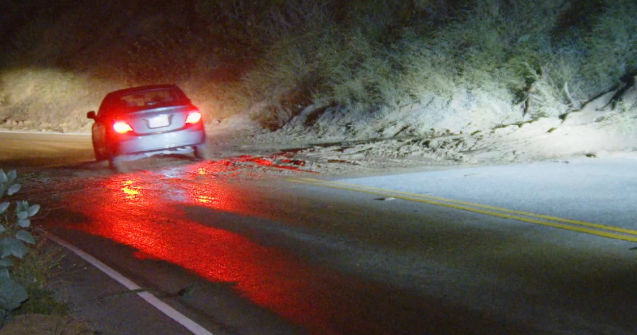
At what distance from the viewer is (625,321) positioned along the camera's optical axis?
18.3ft

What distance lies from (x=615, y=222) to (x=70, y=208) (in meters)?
7.71

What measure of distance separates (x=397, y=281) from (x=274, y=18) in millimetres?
20581

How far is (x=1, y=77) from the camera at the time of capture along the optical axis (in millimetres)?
39166

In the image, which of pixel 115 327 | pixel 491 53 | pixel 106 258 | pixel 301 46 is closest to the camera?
pixel 115 327

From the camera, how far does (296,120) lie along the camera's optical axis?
2237 cm

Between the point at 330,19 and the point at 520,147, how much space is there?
38.9ft

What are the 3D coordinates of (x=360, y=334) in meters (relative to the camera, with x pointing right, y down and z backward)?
(0.30, 1.19, -5.72)

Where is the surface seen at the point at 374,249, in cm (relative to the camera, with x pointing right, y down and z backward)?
(57, 84, -818)

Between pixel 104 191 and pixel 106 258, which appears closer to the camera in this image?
pixel 106 258

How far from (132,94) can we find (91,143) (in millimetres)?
7404

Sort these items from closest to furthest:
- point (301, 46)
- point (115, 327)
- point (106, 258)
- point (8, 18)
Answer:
point (115, 327), point (106, 258), point (301, 46), point (8, 18)

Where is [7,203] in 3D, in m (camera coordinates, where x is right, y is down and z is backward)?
(-2.24, 0.26, -5.74)

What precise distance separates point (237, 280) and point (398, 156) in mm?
8726

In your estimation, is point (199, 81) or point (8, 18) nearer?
point (199, 81)

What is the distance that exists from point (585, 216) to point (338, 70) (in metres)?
13.3

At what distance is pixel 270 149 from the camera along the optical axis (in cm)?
1842

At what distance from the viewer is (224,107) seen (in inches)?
1037

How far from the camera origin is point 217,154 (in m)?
17.8

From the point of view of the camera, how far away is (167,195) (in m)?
12.5

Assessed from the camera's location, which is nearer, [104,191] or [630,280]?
[630,280]

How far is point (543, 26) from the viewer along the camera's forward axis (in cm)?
1842

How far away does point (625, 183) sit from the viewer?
11.0m
